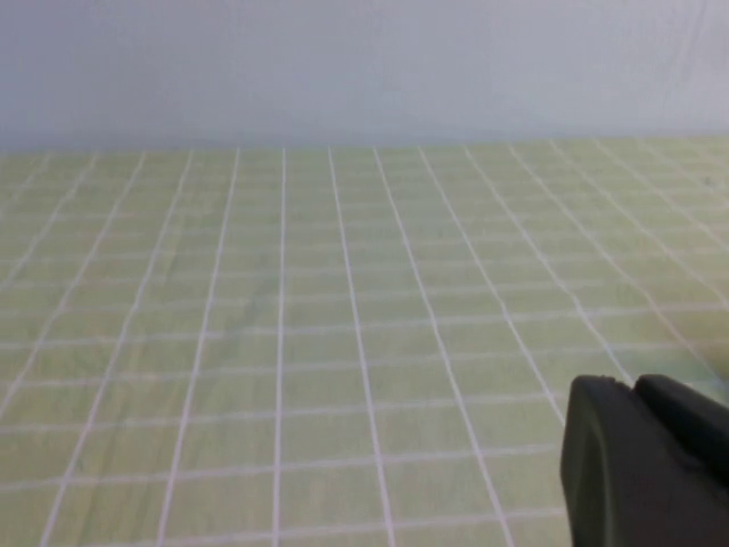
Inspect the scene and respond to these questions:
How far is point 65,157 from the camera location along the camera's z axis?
71.6 centimetres

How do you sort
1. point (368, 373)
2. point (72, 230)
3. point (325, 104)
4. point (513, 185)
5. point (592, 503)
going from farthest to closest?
point (325, 104), point (513, 185), point (72, 230), point (368, 373), point (592, 503)

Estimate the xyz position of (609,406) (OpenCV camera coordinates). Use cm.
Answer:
(3.5, 1.7, 9.9)

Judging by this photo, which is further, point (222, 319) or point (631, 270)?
point (631, 270)

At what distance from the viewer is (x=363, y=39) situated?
27.14 inches

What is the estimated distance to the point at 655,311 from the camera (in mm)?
445

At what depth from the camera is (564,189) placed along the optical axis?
64.0cm

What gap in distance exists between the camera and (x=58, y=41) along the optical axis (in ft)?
2.168

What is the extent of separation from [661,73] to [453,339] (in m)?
0.482

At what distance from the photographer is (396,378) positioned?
385 millimetres

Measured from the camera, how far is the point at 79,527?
11.63 inches

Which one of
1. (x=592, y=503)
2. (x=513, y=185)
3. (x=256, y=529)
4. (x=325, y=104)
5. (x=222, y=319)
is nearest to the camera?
(x=592, y=503)

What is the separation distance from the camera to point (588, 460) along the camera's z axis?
9.8cm

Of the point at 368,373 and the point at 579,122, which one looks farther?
the point at 579,122

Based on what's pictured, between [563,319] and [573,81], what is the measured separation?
389 mm

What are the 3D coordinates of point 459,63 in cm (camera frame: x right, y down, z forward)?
(10.1, -23.2, 71.1)

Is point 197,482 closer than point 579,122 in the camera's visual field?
Yes

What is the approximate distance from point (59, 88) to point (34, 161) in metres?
0.079

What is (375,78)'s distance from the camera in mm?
711

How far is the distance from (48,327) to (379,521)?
0.834 feet

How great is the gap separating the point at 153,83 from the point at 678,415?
26.89 inches

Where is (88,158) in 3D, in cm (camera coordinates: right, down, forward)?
(-27.9, -13.3, 71.2)

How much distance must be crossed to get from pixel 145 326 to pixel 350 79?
15.17 inches
